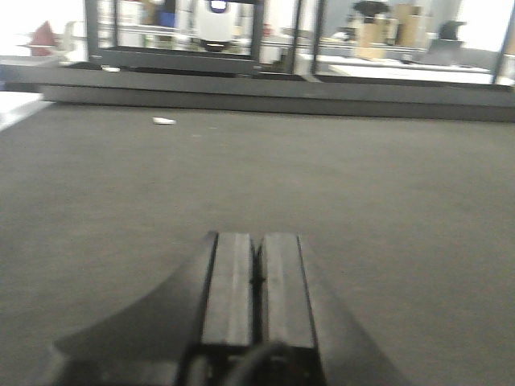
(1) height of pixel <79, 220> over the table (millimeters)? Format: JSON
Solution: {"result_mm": 0}
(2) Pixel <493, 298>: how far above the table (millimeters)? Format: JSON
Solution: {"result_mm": 0}
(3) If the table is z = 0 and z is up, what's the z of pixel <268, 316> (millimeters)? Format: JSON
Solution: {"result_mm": 165}
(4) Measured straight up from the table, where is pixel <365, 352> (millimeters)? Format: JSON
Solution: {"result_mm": 167}
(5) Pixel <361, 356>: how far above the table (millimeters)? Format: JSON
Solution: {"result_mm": 167}
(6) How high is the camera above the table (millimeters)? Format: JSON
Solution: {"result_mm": 221}
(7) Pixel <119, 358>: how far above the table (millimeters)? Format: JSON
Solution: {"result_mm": 171}
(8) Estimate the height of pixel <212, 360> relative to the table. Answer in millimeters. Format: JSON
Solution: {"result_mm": 165}
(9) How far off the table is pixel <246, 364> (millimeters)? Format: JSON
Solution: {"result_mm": 165}
